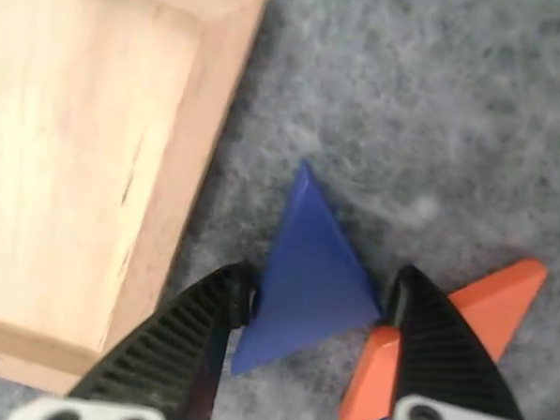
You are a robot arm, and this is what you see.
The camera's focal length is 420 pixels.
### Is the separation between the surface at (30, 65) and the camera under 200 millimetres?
Yes.

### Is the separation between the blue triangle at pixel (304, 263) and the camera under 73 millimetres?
No.

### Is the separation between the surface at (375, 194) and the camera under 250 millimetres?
Yes.

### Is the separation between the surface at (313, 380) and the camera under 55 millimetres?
No.

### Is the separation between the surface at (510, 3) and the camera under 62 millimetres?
No.

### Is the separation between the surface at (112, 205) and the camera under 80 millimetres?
No.

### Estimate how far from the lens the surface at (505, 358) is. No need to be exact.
125 millimetres.

